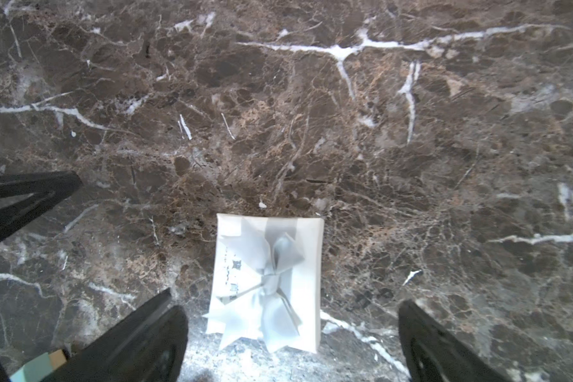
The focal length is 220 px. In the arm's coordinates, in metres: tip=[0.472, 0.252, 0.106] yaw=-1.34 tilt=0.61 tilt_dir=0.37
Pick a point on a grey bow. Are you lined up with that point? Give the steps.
Grey bow: at (267, 281)
Where the gripper would land if lowered straight down: (300, 283)
Error right in the picture: about -0.022 m
Error up in the picture: about 0.001 m
Picture right, in the arm's axes = (cos(yaw), sin(yaw)) = (cos(-1.34), sin(-1.34)) = (0.229, -0.973)
Picture up, in the arm's axes = (-sin(yaw), cos(yaw)) = (0.973, 0.229)
Move = error right * picture right + error up * picture up = -0.022 * (0.229, -0.973) + 0.001 * (0.973, 0.229) = (-0.004, 0.022) m
Goal = tip + move = (0.472, 0.252) + (-0.004, 0.022) = (0.468, 0.274) m
Distance to move = sqrt((-0.004)^2 + 0.022^2) = 0.022 m
Lined up (within 0.02 m)? 0.022 >= 0.02, so no
